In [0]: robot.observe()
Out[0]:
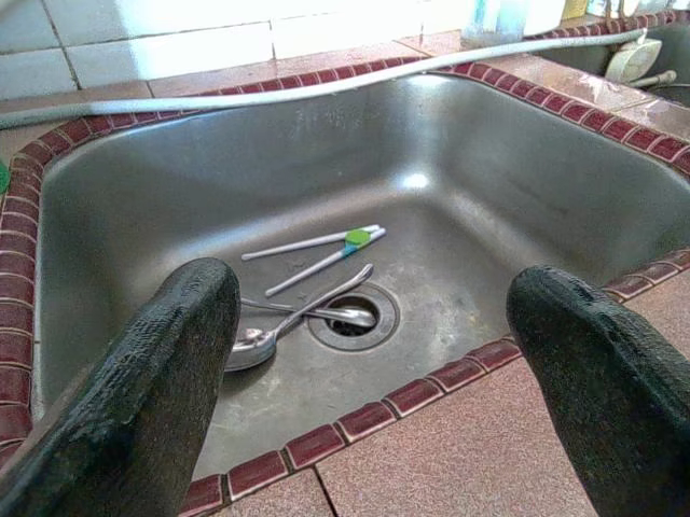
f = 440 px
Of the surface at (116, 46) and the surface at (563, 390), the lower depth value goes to the surface at (563, 390).
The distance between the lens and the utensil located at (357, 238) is 45.9 centimeters.
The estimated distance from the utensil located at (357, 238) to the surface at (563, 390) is 38.1 centimeters.
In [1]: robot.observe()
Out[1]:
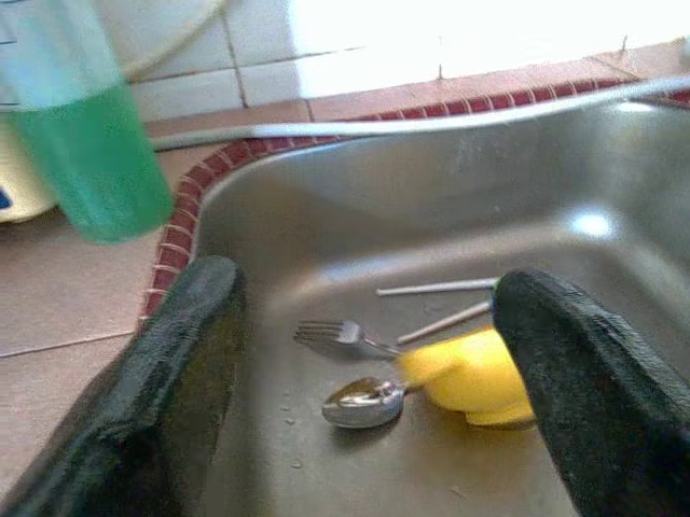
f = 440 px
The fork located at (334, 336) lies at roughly 37.5 centimeters from the camera.
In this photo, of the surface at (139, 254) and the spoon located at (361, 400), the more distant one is the spoon located at (361, 400).
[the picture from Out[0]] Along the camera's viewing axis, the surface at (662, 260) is 20.8 centimeters out.
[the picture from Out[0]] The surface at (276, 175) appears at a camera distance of 43.8 centimeters.
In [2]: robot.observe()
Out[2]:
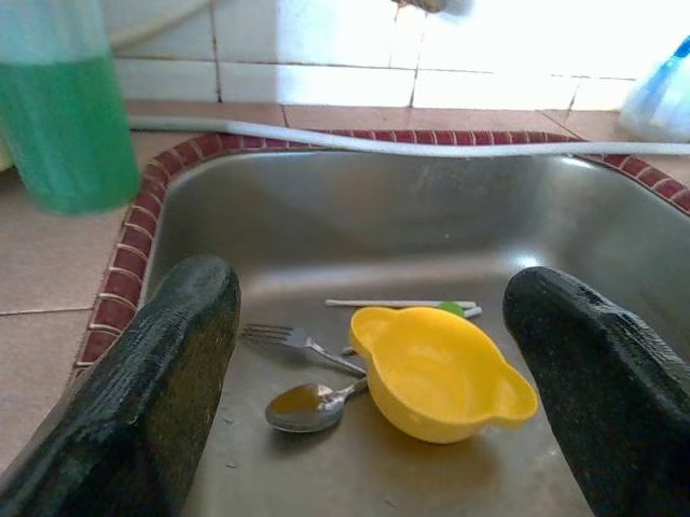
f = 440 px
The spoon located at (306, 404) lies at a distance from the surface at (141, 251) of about 16.2 centimeters.
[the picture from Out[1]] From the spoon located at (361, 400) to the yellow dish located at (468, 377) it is 8.1 centimeters.
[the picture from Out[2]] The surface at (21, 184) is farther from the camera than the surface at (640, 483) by 19.8 centimeters.
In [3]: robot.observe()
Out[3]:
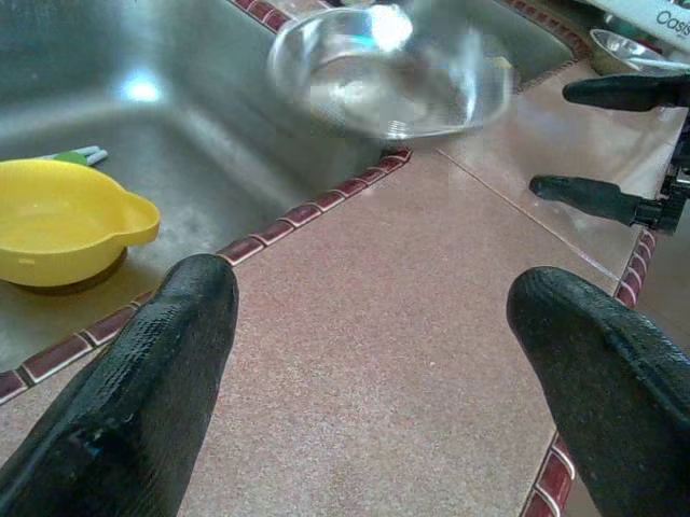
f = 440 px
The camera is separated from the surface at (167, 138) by 44.7 centimeters.
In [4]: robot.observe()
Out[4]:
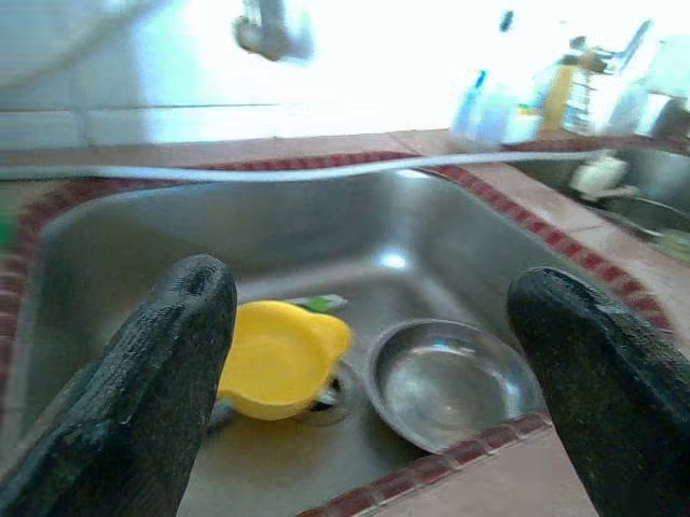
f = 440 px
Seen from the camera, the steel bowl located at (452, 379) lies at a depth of 43.4 centimeters.
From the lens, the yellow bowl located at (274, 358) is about 37.7 centimeters away.
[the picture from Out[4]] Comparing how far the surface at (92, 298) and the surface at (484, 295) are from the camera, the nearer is the surface at (92, 298).
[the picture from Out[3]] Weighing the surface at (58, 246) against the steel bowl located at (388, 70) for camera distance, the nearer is the surface at (58, 246).
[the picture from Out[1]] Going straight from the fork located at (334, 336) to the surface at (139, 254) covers 18.2 centimeters.
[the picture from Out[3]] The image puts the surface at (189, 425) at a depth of 7.4 centimeters.
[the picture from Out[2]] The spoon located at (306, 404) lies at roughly 31.8 centimeters from the camera.
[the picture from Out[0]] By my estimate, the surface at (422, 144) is 48.0 centimeters from the camera.
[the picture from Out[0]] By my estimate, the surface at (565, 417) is 8.2 centimeters from the camera.
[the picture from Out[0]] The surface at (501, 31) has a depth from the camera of 44.9 centimeters.
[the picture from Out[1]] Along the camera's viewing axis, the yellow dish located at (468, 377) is 28.0 centimeters out.
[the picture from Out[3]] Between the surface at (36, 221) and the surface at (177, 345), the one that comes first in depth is the surface at (177, 345).
